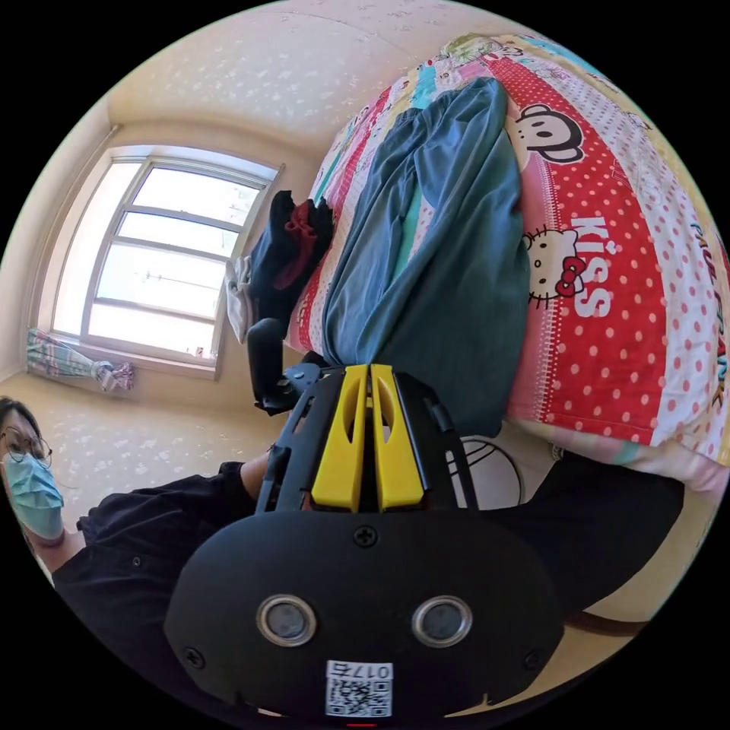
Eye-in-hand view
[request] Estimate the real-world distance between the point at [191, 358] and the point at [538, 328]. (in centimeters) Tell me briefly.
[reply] About 197.7 cm.
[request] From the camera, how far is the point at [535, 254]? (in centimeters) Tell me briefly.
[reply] Around 15.0 cm.
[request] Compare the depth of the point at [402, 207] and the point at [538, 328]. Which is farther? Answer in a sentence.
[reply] My answer is the point at [402, 207].
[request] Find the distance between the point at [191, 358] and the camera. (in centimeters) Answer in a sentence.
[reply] I'd say 137.4 cm.
